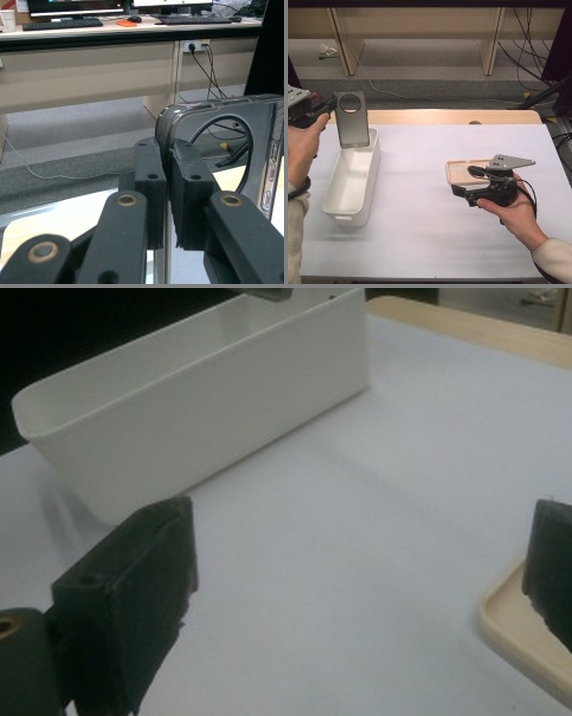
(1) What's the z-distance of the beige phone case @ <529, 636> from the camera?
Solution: 204 mm
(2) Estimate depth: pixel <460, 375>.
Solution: 383 mm
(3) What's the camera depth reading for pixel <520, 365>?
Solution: 373 mm
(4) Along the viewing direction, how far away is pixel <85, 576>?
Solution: 69 mm
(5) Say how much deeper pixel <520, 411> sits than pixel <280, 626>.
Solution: 82 mm
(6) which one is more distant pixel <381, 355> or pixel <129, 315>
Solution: Pixel <129, 315>
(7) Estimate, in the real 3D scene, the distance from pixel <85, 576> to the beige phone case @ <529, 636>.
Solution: 208 mm
